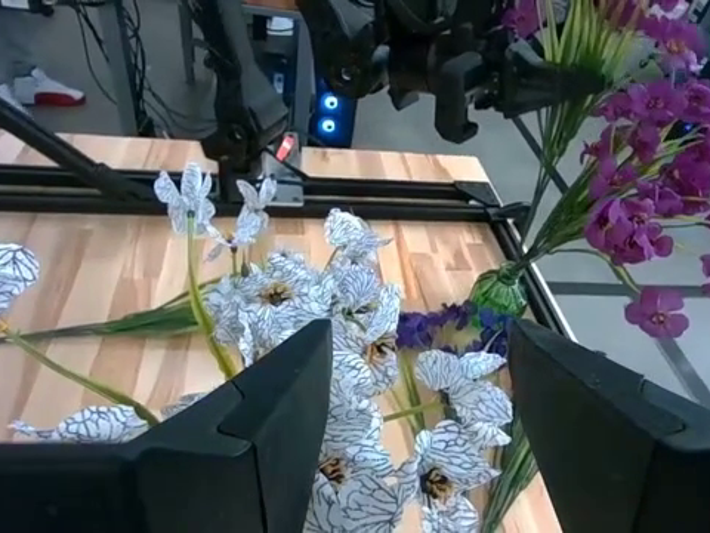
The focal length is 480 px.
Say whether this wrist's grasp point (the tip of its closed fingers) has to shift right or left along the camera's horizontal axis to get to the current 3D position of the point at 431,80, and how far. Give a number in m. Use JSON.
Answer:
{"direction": "right", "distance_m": 0.053}

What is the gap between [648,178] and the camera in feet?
1.101

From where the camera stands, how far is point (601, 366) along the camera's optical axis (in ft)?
0.255

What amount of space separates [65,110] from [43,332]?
2125 mm

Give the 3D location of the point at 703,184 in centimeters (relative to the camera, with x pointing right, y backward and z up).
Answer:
(24.5, -31.8, 5.8)

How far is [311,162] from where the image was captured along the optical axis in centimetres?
76.8

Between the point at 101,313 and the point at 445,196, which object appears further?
the point at 445,196

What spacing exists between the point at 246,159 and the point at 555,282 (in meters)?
1.631

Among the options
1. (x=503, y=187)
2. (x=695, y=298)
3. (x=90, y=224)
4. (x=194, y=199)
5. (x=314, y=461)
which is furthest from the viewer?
(x=503, y=187)

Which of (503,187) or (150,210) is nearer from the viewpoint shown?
(150,210)

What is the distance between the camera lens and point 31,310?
0.517 metres

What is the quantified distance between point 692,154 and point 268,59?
2320 millimetres

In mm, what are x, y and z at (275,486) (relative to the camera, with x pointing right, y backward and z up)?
(-10, -64, -29)

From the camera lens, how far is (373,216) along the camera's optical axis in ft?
2.251

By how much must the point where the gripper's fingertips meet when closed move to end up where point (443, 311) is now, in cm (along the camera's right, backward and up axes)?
(8.7, -45.3, -3.5)

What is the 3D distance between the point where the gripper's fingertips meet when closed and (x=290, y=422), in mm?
47

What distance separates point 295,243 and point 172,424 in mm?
575

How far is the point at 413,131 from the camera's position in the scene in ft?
8.541

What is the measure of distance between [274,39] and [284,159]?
2.056 metres

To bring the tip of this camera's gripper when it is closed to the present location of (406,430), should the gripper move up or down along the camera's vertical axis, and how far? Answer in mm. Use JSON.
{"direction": "down", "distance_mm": 139}

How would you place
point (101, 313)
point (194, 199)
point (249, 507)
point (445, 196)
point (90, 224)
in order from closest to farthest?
point (249, 507)
point (194, 199)
point (101, 313)
point (90, 224)
point (445, 196)

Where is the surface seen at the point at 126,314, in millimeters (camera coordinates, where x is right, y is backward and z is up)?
(-242, -526, -51)

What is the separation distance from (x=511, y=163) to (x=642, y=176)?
2.326 metres

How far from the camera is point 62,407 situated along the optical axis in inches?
17.54

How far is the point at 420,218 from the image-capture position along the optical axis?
2.295 ft

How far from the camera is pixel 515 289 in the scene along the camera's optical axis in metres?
0.542

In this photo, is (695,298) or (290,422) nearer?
(290,422)
